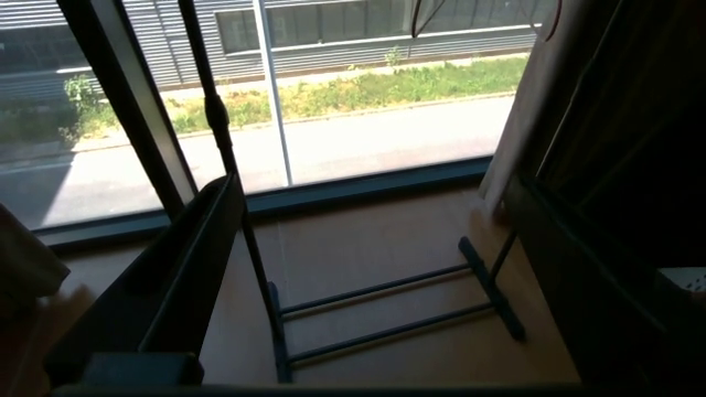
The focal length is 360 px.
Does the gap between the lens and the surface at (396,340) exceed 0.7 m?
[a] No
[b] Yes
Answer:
b
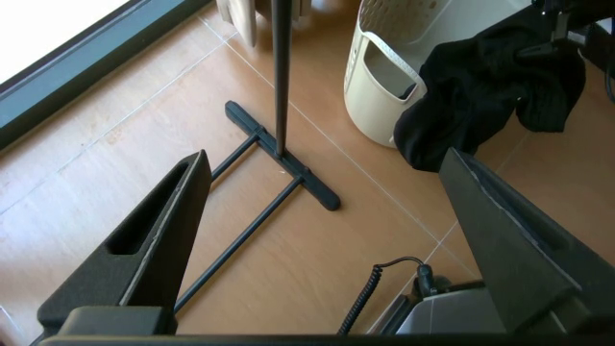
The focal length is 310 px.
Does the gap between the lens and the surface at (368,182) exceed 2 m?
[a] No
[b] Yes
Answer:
a
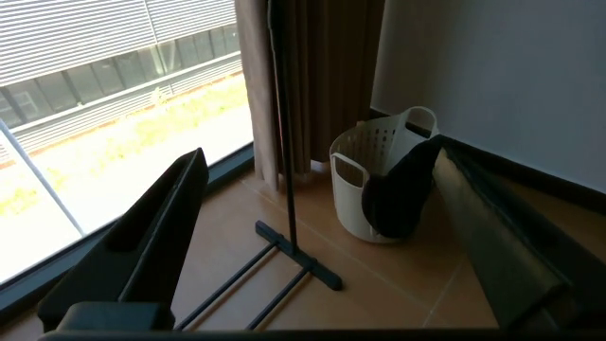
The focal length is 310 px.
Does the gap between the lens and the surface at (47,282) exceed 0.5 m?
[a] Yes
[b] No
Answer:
a
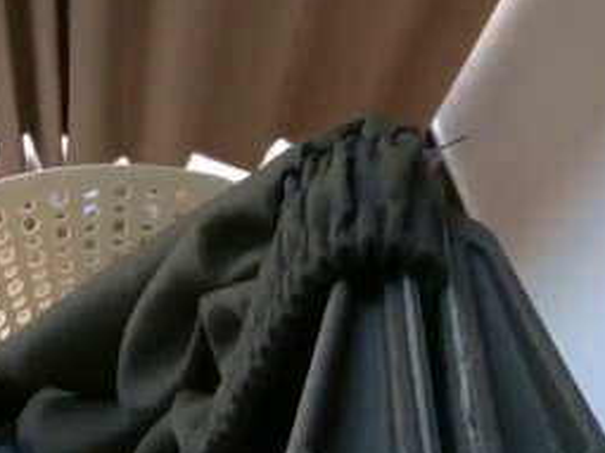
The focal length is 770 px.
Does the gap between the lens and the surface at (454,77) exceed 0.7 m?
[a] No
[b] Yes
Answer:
b
